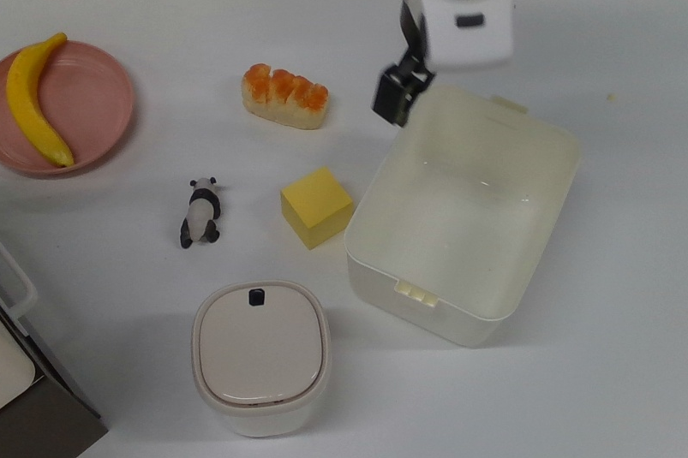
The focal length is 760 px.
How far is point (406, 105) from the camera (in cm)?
71.2
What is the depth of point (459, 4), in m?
0.564
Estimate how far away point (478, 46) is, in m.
0.565
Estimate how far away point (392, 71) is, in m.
0.663
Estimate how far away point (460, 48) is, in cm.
56.4
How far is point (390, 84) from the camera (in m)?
0.668
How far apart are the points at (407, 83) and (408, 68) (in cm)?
1.6
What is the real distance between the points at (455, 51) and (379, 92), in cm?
13.3
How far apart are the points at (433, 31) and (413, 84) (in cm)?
13.8
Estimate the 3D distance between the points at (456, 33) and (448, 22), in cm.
1.0
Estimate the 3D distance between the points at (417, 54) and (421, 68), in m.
0.016
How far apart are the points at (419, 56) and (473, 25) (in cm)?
10.0
